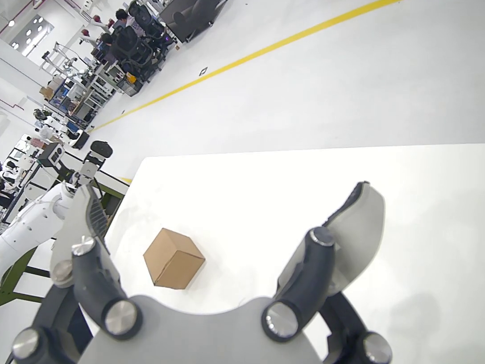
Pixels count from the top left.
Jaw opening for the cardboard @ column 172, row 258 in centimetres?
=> Approximately 11.3 cm.
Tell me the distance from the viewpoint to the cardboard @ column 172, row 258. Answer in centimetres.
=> Approximately 40.7 cm.
